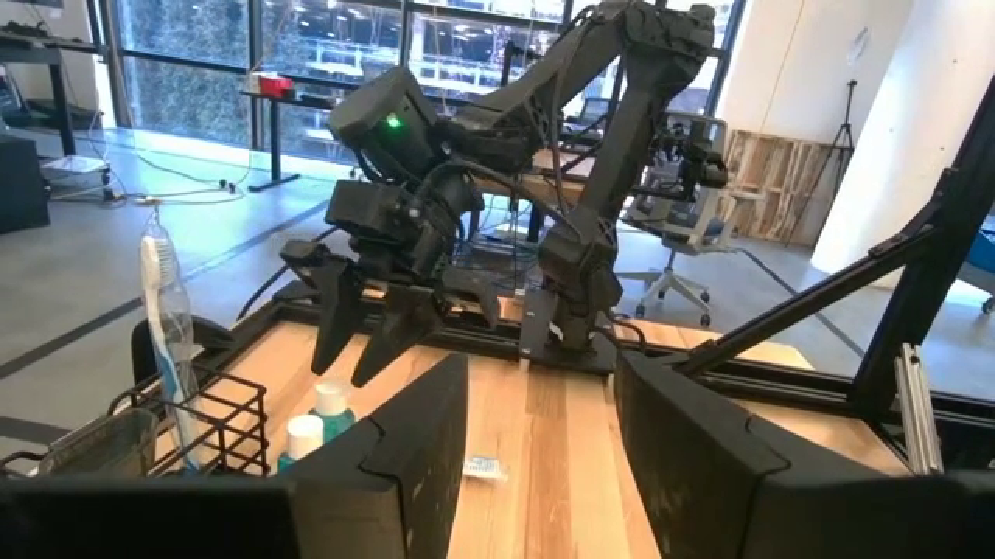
Up-down offset from the TCP line to the bottle near x=333, y=410, per the wrist camera? In centimetres, please. Tell me briefly. 15.6 cm down relative to the gripper axis.
Based on this wrist cam shot, is the toothbrush near x=164, y=294 left of where the TCP is now? (Y/N) Y.
By how much should the gripper move forward to bring its tips level with the toothbrush near x=164, y=294? In centimetres, please. Tell me briefly. It's 18.1 cm.
Range to the bottle near x=333, y=410? In centimetres, please. Tell me briefly. 36.6 cm from the camera.
For alignment with the bottle near x=333, y=410, what lateral step should the arm take? In centimetres, please. Tell me briefly. 13.3 cm left, roughly.
